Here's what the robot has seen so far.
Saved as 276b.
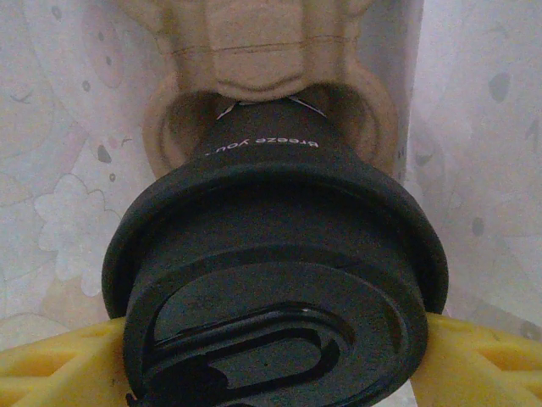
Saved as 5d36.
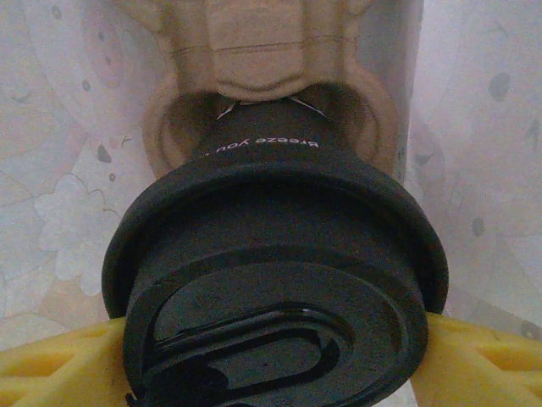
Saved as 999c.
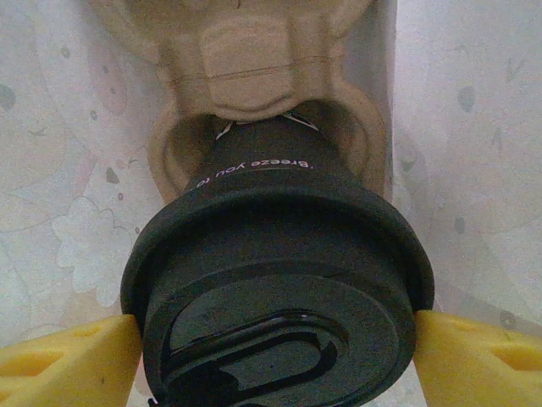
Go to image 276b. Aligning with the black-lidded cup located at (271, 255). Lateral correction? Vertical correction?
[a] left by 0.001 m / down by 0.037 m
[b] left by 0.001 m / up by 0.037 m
b
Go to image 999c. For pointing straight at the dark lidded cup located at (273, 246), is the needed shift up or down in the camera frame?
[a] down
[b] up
b
